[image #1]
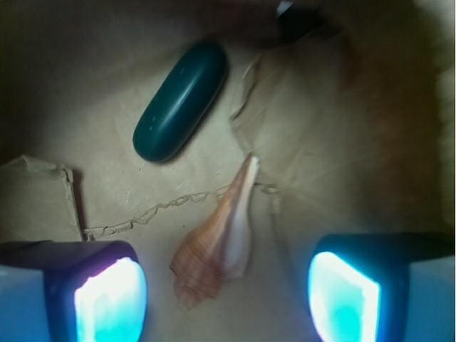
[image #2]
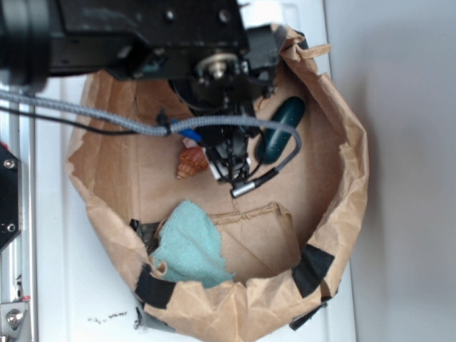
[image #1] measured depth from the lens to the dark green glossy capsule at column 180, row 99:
11.5 centimeters
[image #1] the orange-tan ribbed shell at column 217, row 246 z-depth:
12.7 centimeters
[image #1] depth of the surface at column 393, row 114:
11.0 centimeters
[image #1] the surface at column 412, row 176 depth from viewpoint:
11.3 centimeters
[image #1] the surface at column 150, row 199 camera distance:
13.4 centimeters
